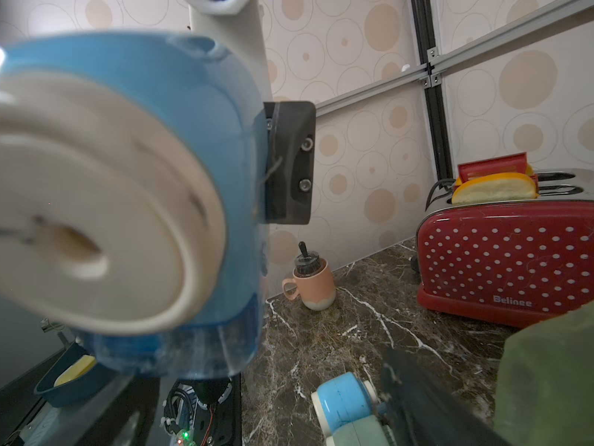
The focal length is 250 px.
What is the distance between the camera and the point at (335, 170)?
A: 76 cm B: 46 cm
A: 76 cm
the depth at the point at (544, 194)?
A: 23 cm B: 116 cm C: 67 cm D: 39 cm
D: 39 cm
Work out how far the point at (385, 268) is from the camera's viewpoint.
A: 69 cm B: 116 cm
A: 69 cm
Estimate the distance between the camera and the point at (563, 313).
A: 68 cm B: 39 cm C: 118 cm D: 204 cm
B: 39 cm
Say the depth of the point at (527, 240).
A: 59 cm B: 38 cm
B: 38 cm
Tell me how far into the scene the point at (148, 419) sits, measured from the camera.
A: 8 cm B: 14 cm C: 25 cm D: 5 cm
A: 8 cm
Where along the depth axis is the point at (496, 247), counting from the camera?
A: 41 cm B: 119 cm C: 69 cm D: 204 cm
A: 41 cm
If I drew a straight line from the point at (544, 194) to the point at (563, 313), how long would it be?
A: 16 cm B: 8 cm
A: 16 cm
